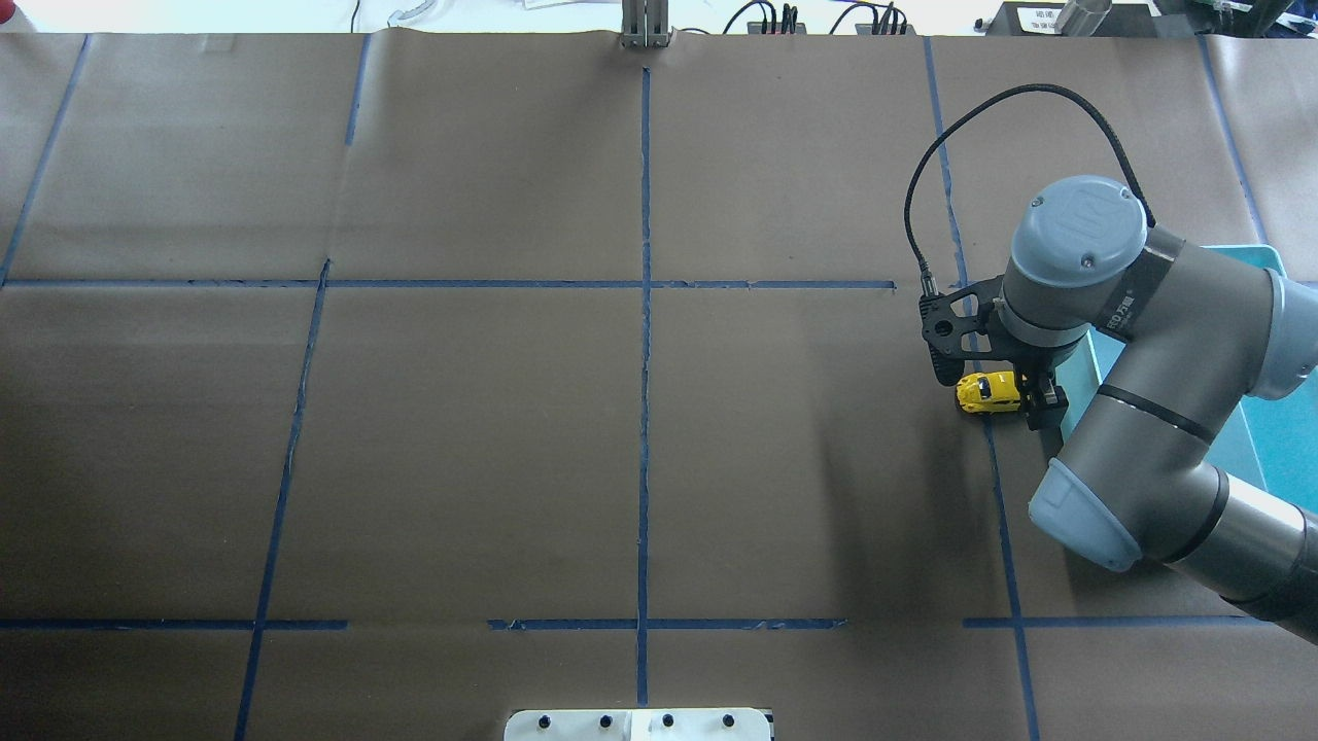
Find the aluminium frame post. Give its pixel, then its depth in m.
(644, 23), 0.993 m
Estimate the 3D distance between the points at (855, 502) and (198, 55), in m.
1.08
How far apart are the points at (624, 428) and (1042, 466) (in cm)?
47.9
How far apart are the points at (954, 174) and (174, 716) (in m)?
1.09
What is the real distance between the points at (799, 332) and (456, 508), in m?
0.45
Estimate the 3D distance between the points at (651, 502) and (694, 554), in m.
0.07
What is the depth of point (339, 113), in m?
0.98
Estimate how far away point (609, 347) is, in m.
0.86
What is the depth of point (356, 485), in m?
0.81
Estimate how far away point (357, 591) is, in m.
0.76
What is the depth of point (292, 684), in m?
0.73
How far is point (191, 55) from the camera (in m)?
1.02
